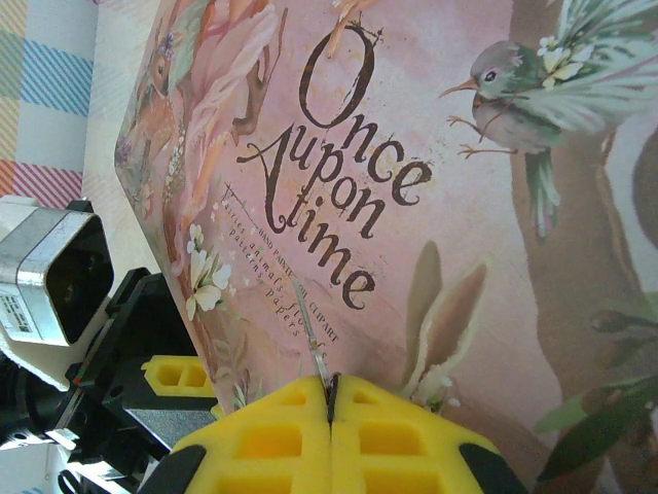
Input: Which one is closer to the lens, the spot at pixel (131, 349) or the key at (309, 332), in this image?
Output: key at (309, 332)
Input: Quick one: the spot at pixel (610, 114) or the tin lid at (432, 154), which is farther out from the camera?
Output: tin lid at (432, 154)
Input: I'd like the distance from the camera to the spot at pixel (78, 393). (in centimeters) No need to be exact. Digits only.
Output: 17
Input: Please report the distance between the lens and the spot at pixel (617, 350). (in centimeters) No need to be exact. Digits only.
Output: 6
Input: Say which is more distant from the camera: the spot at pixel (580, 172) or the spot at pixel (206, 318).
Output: spot at pixel (206, 318)
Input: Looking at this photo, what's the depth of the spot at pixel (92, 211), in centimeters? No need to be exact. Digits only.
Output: 17
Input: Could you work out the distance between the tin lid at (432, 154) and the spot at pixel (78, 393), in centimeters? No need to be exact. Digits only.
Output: 18
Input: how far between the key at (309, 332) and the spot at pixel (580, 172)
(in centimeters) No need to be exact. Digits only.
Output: 7
